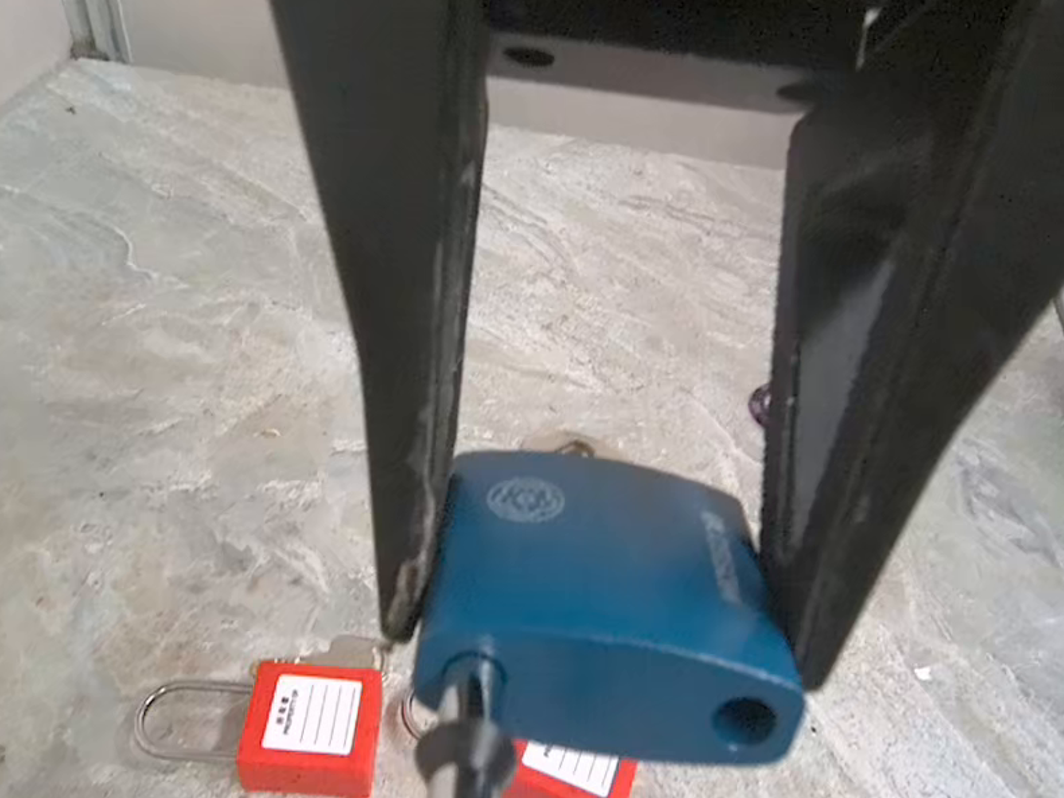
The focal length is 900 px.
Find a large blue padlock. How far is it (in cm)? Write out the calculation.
Pixel: (593, 599)
Endpoints: (437, 575), (785, 640)
Apparent size = √((785 − 437)² + (640 − 575)²) = 354 px
True size ≈ 4.0 cm
Distance from the camera = focal length × true size / apparent size = 900 × 4.0 / 354 = 10.2 cm
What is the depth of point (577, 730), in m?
0.103
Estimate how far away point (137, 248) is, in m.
0.543
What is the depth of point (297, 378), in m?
0.468
